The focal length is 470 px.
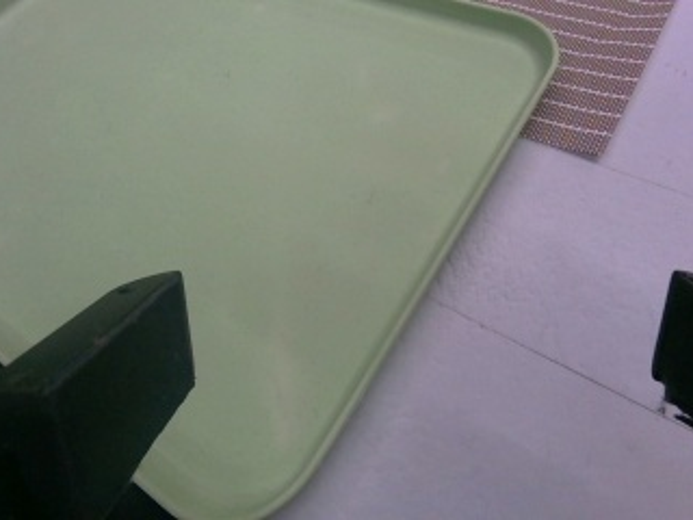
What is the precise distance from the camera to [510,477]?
0.498 ft

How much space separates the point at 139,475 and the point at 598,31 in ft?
0.95

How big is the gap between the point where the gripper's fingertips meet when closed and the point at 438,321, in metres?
0.07

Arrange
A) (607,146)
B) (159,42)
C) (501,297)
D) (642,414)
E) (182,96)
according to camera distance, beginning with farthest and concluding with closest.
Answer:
(159,42), (182,96), (607,146), (501,297), (642,414)

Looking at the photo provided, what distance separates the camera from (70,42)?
32.1 centimetres

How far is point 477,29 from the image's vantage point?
248mm

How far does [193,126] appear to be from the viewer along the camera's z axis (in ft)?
0.85

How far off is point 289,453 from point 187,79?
21.9 centimetres

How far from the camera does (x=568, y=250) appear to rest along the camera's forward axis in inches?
7.28

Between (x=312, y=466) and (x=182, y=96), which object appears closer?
(x=312, y=466)

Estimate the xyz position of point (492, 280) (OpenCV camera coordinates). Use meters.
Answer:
(0.059, 0.008, 0.185)

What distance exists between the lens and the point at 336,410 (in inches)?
6.76

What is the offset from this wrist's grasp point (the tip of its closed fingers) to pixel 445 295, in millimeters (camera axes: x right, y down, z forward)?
(23, 8, 75)

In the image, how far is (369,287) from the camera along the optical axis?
193 mm

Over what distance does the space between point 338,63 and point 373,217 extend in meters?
0.10

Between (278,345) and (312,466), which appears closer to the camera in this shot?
(312,466)

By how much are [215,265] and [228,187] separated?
4.3 centimetres

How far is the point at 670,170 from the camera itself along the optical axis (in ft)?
0.63

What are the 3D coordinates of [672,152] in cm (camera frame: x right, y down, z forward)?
(14.3, -4.7, 19.6)

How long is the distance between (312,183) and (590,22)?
6.79 inches

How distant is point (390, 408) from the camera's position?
0.17m

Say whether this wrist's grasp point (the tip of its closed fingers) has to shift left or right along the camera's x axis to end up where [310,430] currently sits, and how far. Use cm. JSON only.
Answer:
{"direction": "left", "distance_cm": 2.9}

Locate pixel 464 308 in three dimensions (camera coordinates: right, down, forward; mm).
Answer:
(47, 19, 182)

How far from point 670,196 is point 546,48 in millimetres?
94

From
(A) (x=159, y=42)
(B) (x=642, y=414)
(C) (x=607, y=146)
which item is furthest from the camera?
(A) (x=159, y=42)

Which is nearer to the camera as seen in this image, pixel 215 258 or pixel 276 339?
pixel 276 339

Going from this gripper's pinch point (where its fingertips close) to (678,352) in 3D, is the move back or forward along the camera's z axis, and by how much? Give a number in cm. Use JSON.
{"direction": "back", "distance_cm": 2.9}
